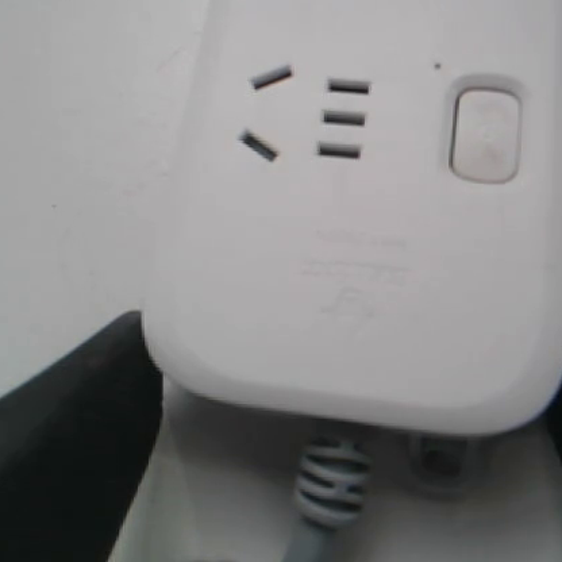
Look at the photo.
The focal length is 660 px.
required lateral move for the switch seen at (484,157): Right
the power strip seen at (364,264) alignment move from the gripper axis: 0.000 m to the right, 0.029 m up
Aim at the switch seen at (484,157) image vertical direction: Up
